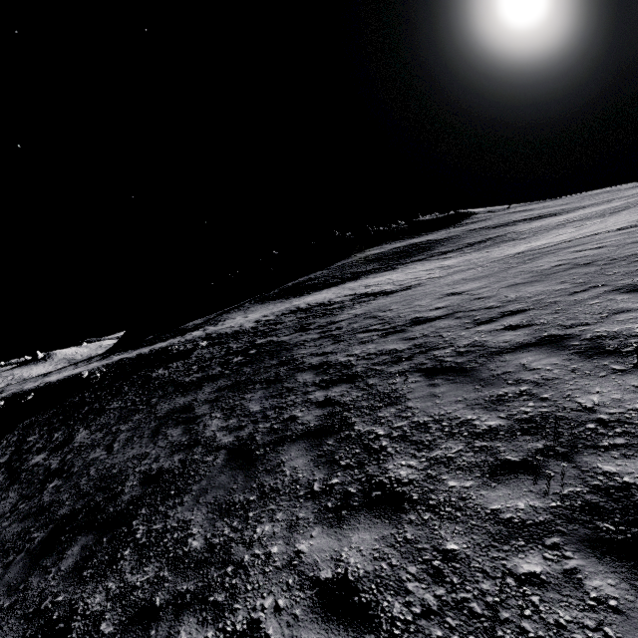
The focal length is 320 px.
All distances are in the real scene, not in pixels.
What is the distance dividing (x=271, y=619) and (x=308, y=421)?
3.56 meters

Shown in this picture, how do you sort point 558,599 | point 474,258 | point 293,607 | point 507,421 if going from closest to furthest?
point 558,599 < point 293,607 < point 507,421 < point 474,258

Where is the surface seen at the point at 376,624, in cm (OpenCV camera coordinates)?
(42, 226, 236)

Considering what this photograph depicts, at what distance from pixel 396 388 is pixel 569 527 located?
364 cm

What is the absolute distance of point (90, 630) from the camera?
356cm

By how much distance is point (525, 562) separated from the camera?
2338 millimetres

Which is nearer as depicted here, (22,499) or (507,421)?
(507,421)

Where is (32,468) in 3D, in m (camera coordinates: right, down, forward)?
(-11.67, 6.07, 12.98)

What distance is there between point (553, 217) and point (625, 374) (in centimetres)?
4507

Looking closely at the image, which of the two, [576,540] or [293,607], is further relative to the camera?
[293,607]

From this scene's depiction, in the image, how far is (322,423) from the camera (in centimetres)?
591

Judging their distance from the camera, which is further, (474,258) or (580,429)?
(474,258)

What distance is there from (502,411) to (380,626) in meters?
2.85

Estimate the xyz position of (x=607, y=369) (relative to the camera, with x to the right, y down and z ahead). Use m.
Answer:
(3.69, 0.64, 4.07)

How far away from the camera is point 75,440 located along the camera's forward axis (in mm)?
14602

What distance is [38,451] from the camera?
15359mm

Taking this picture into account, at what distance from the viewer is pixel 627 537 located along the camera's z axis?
7.29 ft

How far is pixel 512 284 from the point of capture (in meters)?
10.1

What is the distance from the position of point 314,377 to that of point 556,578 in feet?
22.3

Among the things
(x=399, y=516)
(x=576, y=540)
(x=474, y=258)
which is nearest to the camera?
(x=576, y=540)

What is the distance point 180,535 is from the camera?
4.52 meters

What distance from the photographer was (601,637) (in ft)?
5.96

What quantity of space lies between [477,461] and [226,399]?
27.9 feet
